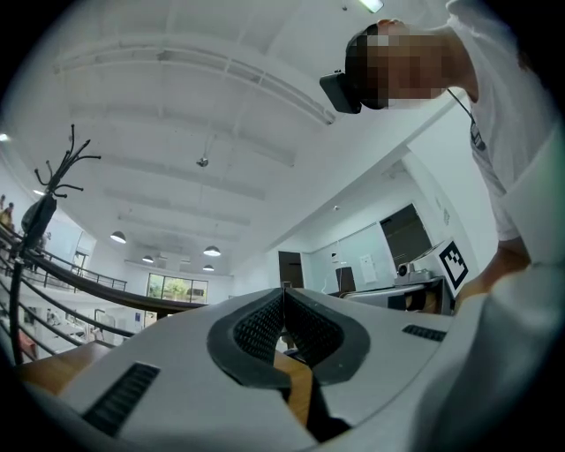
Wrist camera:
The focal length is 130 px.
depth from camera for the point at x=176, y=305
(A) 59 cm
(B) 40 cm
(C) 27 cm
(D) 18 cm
A
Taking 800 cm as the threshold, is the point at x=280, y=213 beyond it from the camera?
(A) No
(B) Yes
A
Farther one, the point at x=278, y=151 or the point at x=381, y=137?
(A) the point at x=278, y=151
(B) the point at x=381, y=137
A
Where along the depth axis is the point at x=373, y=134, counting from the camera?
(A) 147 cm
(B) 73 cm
A
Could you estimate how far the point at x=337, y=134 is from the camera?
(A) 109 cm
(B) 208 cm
B
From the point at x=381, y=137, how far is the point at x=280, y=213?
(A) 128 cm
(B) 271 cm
B
